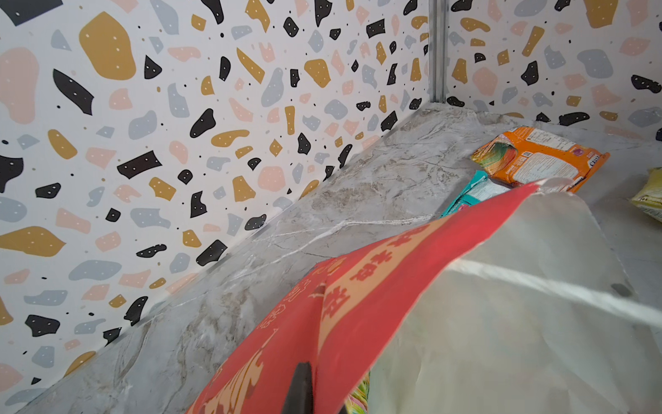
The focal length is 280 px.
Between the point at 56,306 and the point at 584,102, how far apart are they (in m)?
0.936

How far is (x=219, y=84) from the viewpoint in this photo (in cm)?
42.0

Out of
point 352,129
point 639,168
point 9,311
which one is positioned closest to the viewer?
point 9,311

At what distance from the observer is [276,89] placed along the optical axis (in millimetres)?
480

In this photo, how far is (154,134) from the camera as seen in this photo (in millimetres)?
387

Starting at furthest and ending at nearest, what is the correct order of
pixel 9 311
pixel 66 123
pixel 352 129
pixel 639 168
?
pixel 352 129, pixel 639 168, pixel 9 311, pixel 66 123

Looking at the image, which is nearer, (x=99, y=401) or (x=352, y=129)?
(x=99, y=401)

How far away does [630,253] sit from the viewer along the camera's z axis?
355 millimetres

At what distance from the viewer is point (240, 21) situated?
408 mm

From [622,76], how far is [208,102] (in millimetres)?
677

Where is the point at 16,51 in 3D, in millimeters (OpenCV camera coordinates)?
(-324, -150, 281)

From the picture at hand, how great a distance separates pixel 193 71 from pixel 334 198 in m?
0.300

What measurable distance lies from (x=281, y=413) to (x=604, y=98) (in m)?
0.717

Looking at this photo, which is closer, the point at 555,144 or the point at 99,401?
the point at 99,401

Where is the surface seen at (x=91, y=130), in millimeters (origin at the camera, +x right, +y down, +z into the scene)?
(-299, -89, 340)

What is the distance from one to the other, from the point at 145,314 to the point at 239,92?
0.386m

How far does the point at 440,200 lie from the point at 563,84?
0.338 metres

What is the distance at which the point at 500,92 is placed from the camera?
2.129ft

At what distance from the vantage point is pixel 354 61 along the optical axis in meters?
0.565

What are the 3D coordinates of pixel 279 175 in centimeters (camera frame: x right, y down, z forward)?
(-10.2, -5.6, 54.6)

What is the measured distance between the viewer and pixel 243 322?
397 mm

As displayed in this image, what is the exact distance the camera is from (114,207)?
1.264 feet
